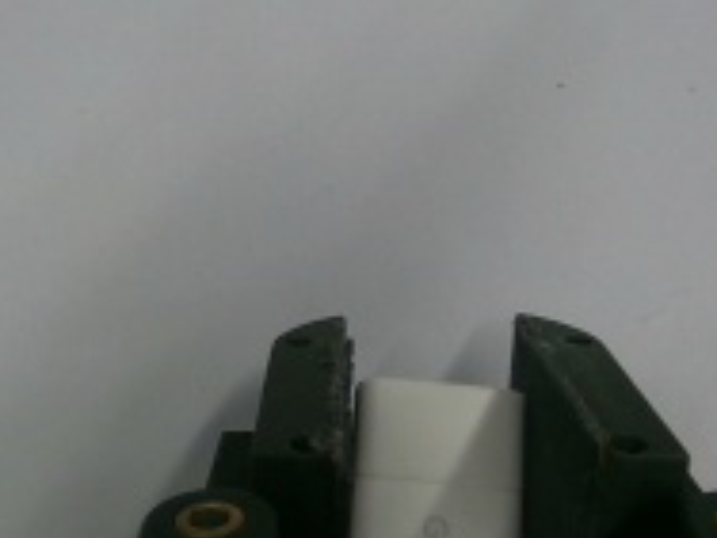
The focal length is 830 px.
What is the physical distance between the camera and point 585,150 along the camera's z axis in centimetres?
13.1

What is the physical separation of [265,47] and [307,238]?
3.6 centimetres

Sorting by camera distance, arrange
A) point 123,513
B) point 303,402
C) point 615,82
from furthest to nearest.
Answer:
point 615,82, point 123,513, point 303,402

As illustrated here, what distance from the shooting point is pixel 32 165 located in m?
0.13

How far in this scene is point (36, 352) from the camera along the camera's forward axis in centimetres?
12.0

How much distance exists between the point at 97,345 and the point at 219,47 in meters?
0.05

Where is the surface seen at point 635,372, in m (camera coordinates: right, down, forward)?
(0.039, 0.015, 0.117)

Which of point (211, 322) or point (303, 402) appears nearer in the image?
point (303, 402)

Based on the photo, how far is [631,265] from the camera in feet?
0.40

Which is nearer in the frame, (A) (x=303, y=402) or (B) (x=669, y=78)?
(A) (x=303, y=402)

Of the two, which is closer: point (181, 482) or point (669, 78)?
point (181, 482)

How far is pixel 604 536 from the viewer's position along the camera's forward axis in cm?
7.2

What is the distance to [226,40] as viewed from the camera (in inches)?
5.55

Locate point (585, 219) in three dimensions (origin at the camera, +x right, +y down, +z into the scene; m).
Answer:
(0.034, -0.007, 0.126)

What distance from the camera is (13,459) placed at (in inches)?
4.48

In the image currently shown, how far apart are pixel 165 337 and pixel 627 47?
0.09 meters

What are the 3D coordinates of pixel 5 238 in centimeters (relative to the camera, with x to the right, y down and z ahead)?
(-5.4, -0.5, 12.7)

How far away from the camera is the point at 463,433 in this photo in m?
0.09

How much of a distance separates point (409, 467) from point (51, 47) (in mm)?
99

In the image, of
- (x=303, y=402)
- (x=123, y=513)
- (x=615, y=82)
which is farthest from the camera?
(x=615, y=82)

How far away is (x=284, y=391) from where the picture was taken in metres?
0.08
